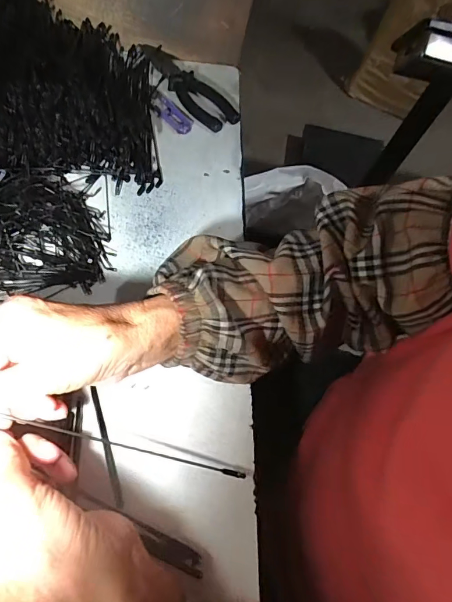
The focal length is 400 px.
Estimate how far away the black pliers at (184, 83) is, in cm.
51.2
